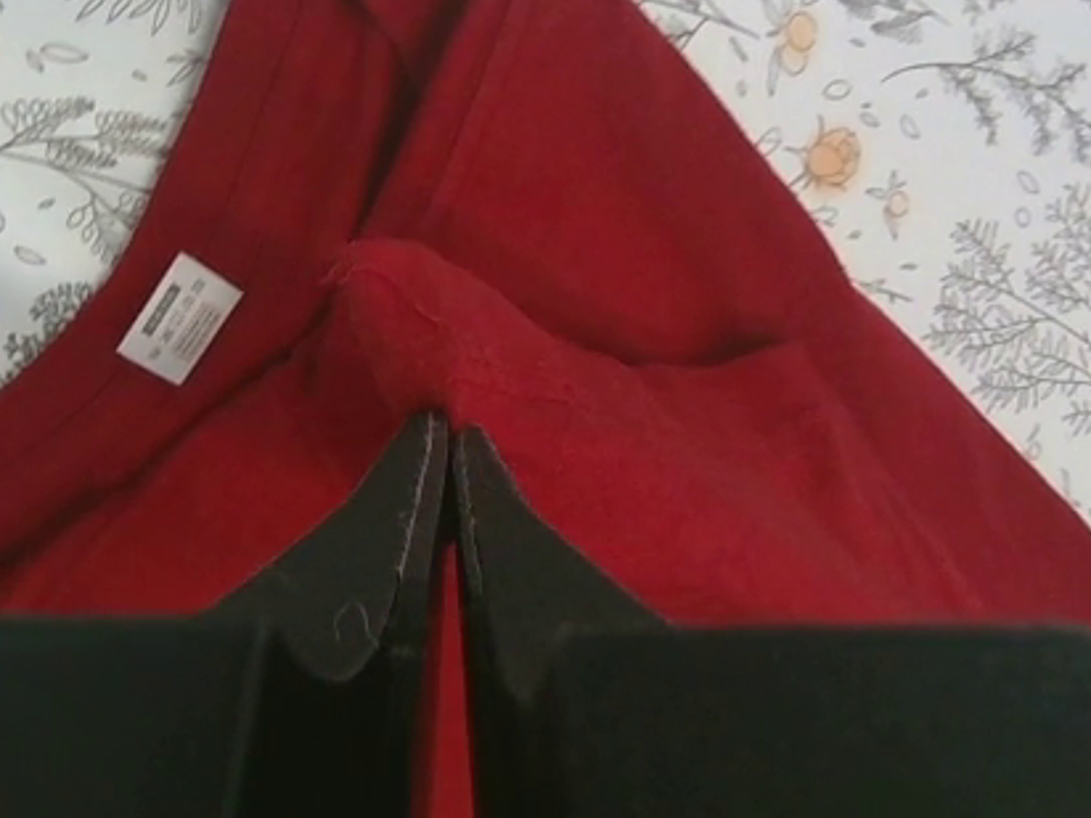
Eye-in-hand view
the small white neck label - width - 1.7 cm
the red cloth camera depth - 25.1 cm
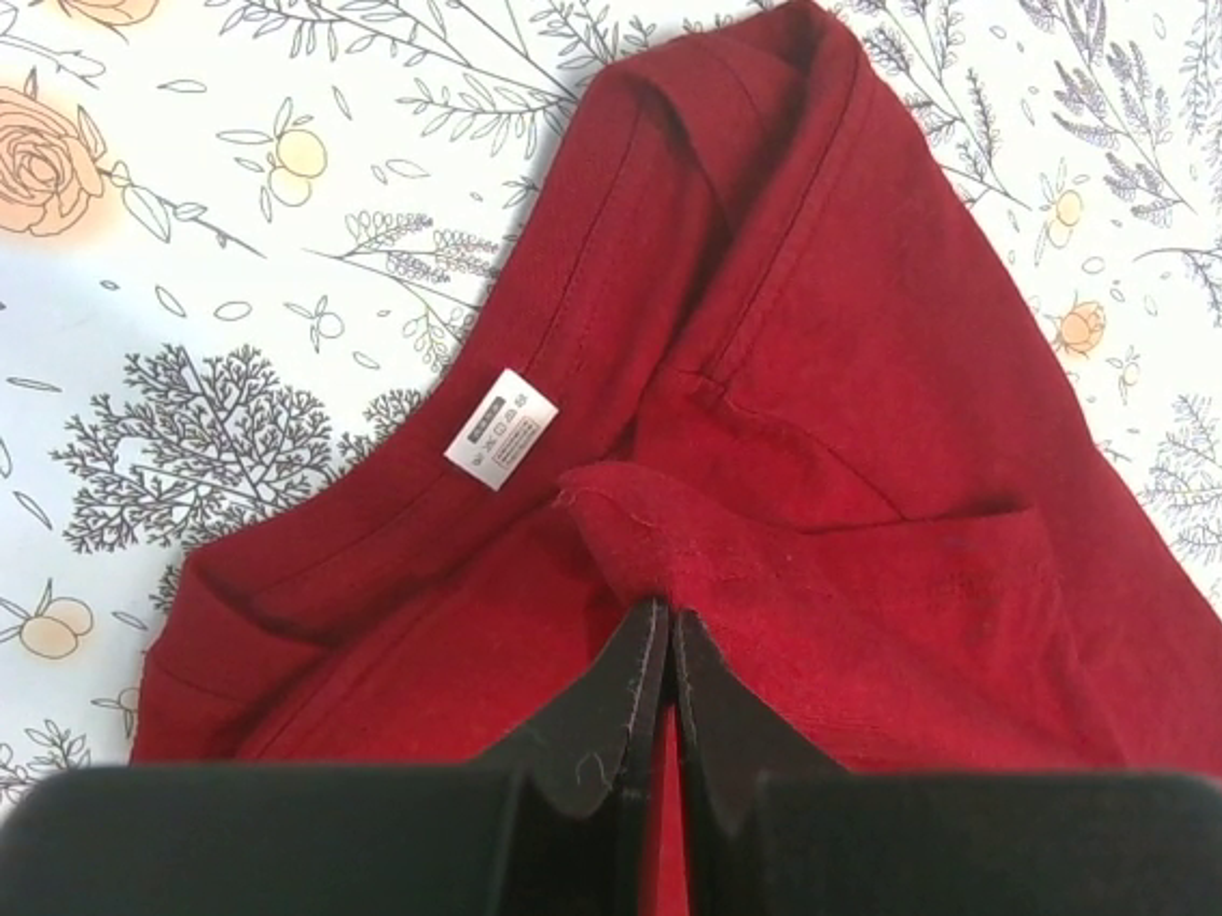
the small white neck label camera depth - 20.1 cm
